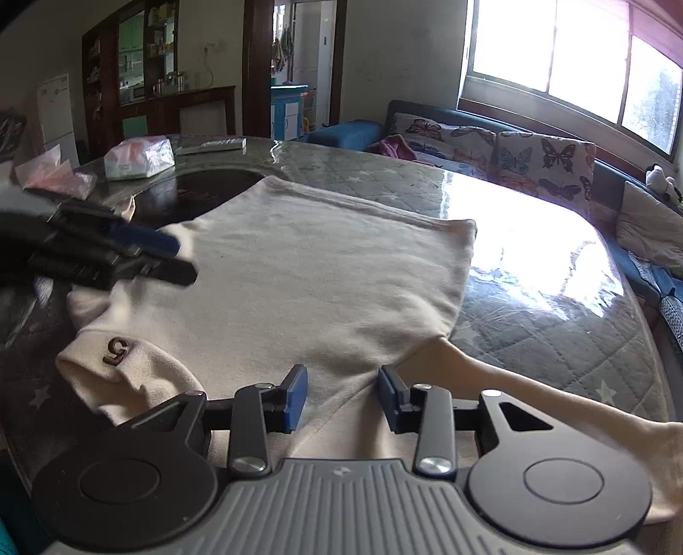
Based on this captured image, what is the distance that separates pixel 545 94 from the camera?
5.773ft

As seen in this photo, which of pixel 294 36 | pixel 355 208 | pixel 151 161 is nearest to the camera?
pixel 355 208

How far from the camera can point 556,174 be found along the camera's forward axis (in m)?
1.362

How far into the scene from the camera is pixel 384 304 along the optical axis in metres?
0.223

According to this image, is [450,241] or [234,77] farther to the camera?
[234,77]

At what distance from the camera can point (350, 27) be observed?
152.1 cm

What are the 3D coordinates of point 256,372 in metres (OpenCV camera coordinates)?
(-0.049, 0.043, 0.172)

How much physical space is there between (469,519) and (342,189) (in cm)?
41.8

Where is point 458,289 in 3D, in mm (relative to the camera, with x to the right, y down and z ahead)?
(93, -5, 245)

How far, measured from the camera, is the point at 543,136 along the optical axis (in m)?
1.327

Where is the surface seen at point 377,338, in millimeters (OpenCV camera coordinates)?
(22, 26, 195)

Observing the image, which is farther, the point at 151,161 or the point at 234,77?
the point at 234,77

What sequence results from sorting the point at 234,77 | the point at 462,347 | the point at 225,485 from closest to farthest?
the point at 225,485 < the point at 462,347 < the point at 234,77

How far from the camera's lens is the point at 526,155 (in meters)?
1.408

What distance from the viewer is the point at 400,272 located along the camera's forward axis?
0.259 meters

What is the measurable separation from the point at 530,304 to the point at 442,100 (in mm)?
1910

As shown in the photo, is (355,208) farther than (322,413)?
Yes

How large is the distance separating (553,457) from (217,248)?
0.939ft

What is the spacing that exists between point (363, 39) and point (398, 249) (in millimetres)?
2060

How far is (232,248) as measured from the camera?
27.6 centimetres

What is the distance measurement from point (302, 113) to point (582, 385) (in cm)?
388.0

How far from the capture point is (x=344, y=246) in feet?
0.945

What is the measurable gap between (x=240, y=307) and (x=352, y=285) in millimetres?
85
